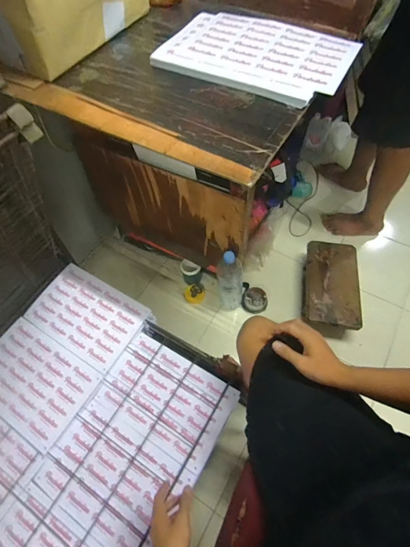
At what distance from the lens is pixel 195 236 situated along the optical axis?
3.552 feet

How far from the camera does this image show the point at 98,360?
0.863 m

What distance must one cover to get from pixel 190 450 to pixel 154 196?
726 millimetres

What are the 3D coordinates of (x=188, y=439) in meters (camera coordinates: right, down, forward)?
(-0.041, 0.406, 0.777)

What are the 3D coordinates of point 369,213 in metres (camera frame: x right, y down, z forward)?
(0.699, -0.254, 1.350)

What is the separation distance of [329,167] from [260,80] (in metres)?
1.085

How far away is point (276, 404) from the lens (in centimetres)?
56.3

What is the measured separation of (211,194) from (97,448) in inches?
27.64

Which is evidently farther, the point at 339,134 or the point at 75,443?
the point at 339,134

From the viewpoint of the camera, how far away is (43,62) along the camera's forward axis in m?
0.603

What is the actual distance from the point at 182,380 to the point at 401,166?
1051mm

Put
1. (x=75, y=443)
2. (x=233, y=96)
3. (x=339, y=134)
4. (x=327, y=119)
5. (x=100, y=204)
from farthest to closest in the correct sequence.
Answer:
(x=339, y=134)
(x=327, y=119)
(x=100, y=204)
(x=75, y=443)
(x=233, y=96)

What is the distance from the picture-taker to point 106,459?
30.19 inches

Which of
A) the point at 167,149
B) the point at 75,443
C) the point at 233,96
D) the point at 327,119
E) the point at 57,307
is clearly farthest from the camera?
the point at 327,119

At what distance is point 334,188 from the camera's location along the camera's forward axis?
150.0cm

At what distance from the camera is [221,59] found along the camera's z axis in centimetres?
62.1

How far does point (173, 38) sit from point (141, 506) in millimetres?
1022

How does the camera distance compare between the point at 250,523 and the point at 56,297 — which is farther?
the point at 56,297

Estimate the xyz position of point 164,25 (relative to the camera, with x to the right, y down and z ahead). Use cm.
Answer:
(-9.4, -57.4, 73.5)

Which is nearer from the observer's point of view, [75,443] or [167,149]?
[167,149]

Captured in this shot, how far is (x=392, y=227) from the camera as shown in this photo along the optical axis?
143.0 centimetres

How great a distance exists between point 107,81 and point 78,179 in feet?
1.843

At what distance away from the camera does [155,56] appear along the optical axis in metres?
0.640
